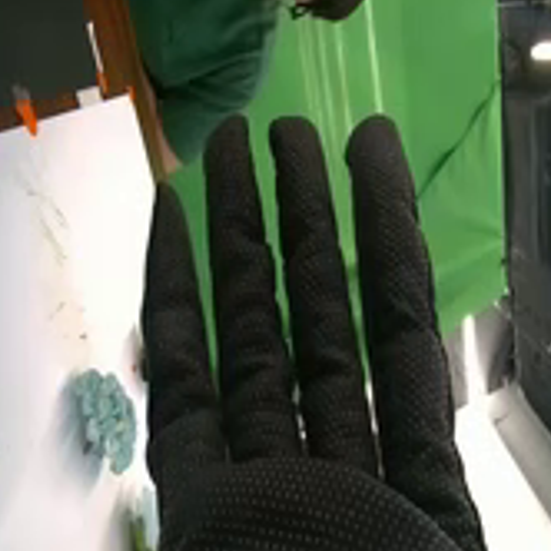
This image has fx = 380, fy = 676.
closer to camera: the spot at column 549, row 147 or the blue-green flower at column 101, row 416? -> The blue-green flower at column 101, row 416.
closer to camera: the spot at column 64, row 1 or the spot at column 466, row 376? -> The spot at column 64, row 1.
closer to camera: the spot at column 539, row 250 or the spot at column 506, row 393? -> The spot at column 539, row 250.
